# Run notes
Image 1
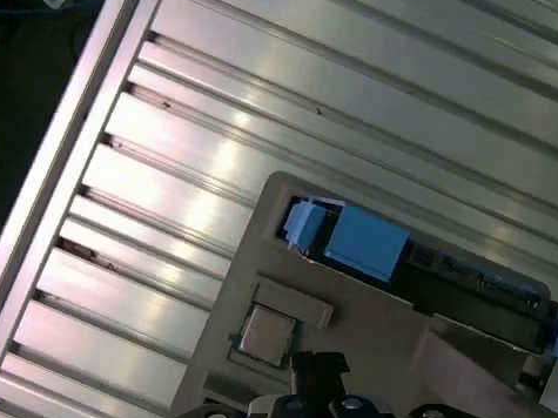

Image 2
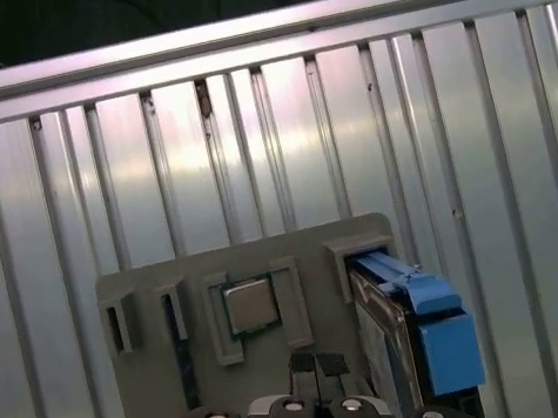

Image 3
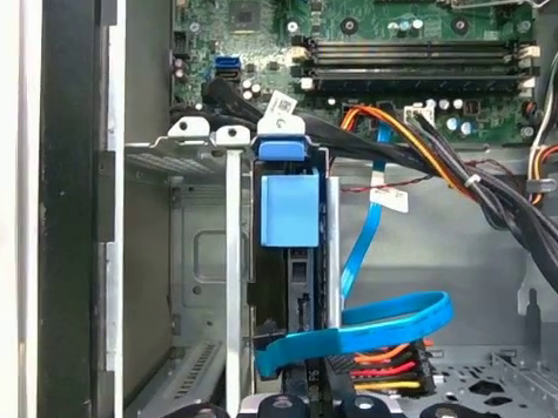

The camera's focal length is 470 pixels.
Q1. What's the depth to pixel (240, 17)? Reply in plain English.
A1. 31.2 cm, roughly.

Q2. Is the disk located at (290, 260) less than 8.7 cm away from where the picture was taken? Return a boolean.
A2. false

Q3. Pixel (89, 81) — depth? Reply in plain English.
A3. It's about 15.6 cm away.

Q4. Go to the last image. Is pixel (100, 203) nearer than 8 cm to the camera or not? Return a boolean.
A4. false

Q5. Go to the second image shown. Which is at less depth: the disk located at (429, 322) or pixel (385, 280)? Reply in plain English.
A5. the disk located at (429, 322)

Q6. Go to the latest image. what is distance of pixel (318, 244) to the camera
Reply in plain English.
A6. The camera is 17.9 cm from pixel (318, 244).

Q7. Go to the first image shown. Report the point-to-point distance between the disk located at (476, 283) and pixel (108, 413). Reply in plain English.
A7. Around 27.4 cm, point to point.

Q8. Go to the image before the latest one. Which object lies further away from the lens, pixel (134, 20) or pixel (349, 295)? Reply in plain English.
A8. Pixel (134, 20) is farther.

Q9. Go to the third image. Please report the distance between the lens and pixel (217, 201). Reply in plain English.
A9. About 32.8 cm.

